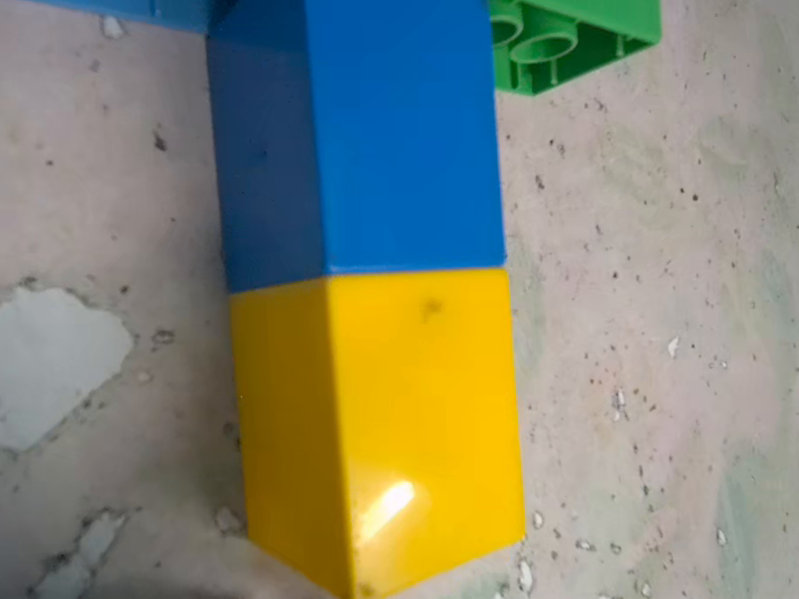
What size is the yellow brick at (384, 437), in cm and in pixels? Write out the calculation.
Real size ≈ 4.2 cm
Opposite edges: (243, 447), (517, 428)
Size in pixels = √((517 - 243)² + (447 - 428)²) = 275 px
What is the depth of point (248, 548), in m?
0.097
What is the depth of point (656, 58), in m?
0.172
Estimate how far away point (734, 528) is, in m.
0.194
